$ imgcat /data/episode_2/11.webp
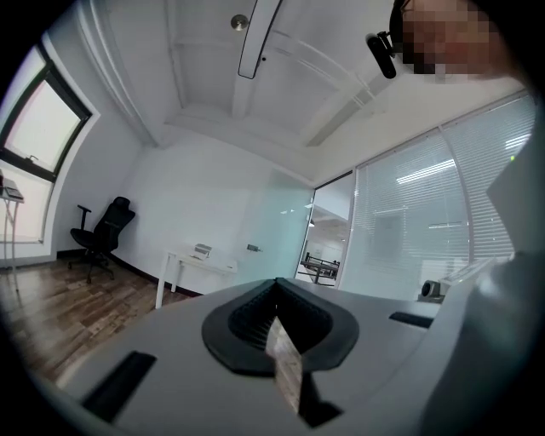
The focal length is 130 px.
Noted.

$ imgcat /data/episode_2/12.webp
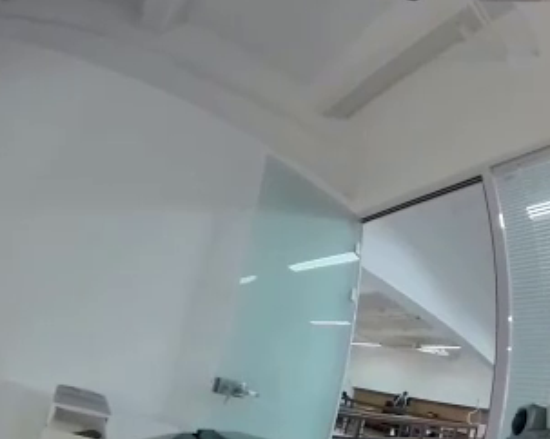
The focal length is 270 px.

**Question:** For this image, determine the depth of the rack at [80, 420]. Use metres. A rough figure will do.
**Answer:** 0.5

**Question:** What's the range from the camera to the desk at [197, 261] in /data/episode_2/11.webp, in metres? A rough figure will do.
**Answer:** 1.2

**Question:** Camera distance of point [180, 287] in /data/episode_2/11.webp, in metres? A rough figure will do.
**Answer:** 1.5

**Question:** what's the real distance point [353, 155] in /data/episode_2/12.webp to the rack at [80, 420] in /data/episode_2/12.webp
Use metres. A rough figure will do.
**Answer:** 2.6

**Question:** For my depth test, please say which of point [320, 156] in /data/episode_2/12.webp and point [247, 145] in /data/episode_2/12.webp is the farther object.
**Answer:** point [320, 156] in /data/episode_2/12.webp

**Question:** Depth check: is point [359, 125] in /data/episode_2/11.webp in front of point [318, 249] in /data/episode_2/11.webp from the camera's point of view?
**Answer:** yes

